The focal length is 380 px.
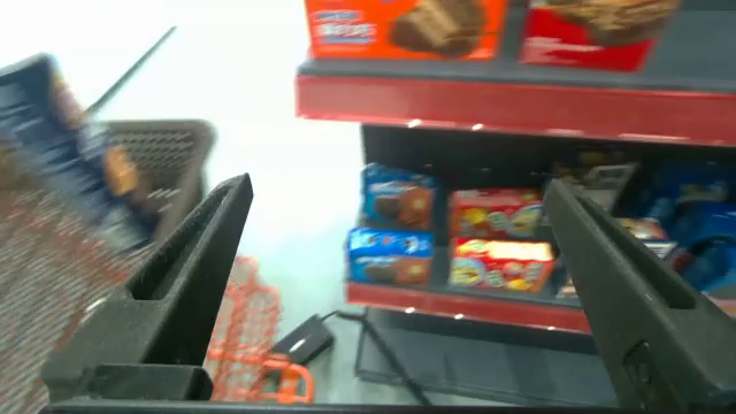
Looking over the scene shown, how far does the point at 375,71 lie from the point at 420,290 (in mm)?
382

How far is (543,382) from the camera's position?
2.622 feet

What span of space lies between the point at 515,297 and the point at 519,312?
2.9 cm

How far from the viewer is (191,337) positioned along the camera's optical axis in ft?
0.28

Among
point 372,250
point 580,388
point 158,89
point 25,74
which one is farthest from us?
point 158,89

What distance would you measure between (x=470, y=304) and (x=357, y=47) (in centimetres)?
43.5

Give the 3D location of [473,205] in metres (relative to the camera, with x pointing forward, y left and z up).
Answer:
(0.567, -0.160, 0.008)

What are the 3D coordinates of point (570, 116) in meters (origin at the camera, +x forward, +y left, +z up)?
(0.305, -0.167, 0.077)

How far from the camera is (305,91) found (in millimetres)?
313

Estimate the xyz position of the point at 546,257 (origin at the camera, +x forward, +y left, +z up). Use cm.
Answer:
(53.5, -25.7, -6.6)

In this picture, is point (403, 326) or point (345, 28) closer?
point (345, 28)

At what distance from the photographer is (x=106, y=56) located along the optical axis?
161.4 centimetres

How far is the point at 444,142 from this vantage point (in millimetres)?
582

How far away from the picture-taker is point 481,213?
0.57m

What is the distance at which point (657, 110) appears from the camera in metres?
0.30

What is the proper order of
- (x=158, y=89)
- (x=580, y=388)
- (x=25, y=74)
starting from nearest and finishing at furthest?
(x=25, y=74), (x=580, y=388), (x=158, y=89)

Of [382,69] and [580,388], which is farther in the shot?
[580,388]

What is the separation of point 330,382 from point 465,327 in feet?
1.12

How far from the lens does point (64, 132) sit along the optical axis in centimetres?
27.5

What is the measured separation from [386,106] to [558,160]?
1.230 feet

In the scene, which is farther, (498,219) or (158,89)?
(158,89)

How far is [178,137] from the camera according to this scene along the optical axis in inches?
13.76

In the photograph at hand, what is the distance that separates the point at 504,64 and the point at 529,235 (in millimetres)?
359
